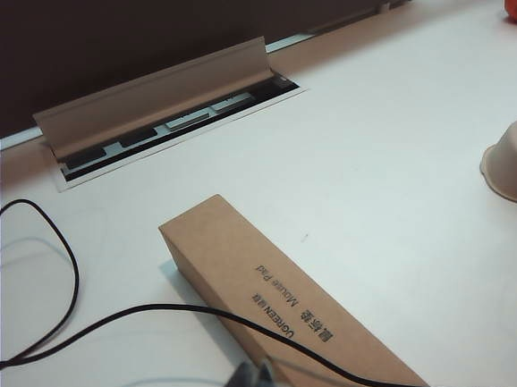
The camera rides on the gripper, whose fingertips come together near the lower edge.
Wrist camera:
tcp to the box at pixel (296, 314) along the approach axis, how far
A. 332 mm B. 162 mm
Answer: B
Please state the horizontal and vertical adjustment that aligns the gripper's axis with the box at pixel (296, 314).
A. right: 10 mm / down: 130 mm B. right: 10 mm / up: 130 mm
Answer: A
